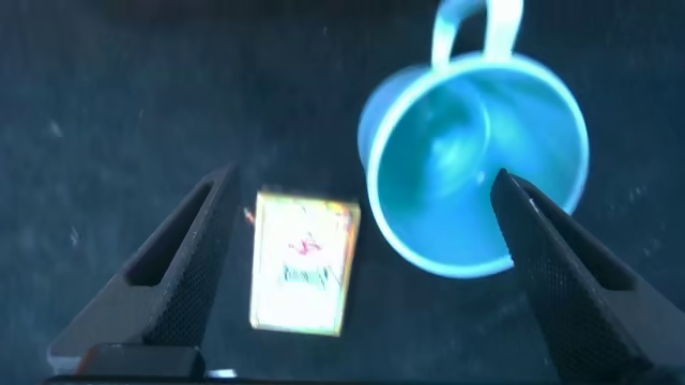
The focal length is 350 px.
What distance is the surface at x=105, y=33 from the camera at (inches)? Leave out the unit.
7.4
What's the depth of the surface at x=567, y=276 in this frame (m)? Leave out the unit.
0.084
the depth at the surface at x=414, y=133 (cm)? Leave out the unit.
20.1
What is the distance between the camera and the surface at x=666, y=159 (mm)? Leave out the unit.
217
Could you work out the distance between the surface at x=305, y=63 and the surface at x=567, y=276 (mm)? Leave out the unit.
164
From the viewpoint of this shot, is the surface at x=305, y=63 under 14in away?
Yes
